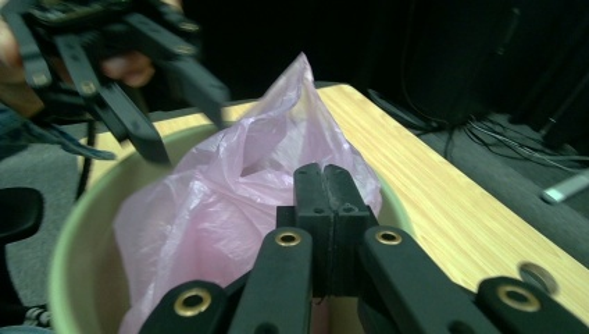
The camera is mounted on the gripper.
Need depth of point [520, 215] from the camera. Answer in meters. Format: JSON Answer: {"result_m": 1.41}
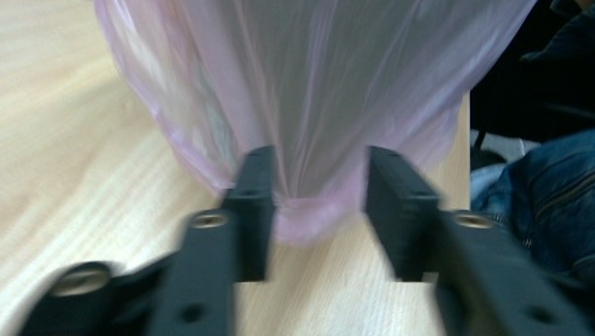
Need depth of point [26, 270] from the camera. Answer in meters. Format: JSON Answer: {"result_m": 0.15}
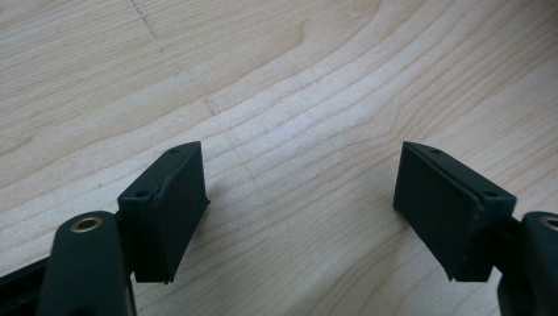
Need depth of point [523, 94] from the camera. Answer in meters. Format: JSON Answer: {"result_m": 0.13}
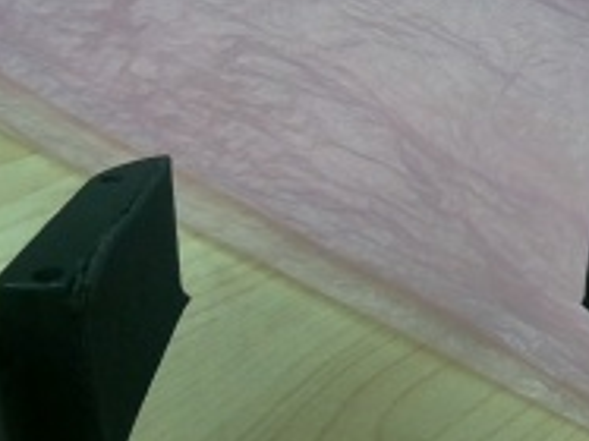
Need depth of point [86, 285] from the camera. Answer in meters. Format: JSON Answer: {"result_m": 0.07}
